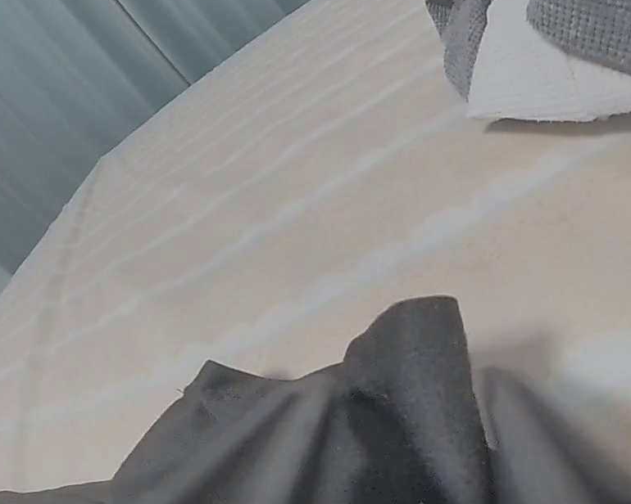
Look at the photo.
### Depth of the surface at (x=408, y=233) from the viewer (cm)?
17.5

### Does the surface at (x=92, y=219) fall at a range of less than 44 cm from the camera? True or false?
False.

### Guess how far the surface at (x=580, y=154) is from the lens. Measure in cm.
13.6

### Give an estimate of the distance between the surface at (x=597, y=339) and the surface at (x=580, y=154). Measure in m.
0.075

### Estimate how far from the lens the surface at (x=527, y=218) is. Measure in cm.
13.8

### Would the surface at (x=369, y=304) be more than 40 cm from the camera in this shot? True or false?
False.

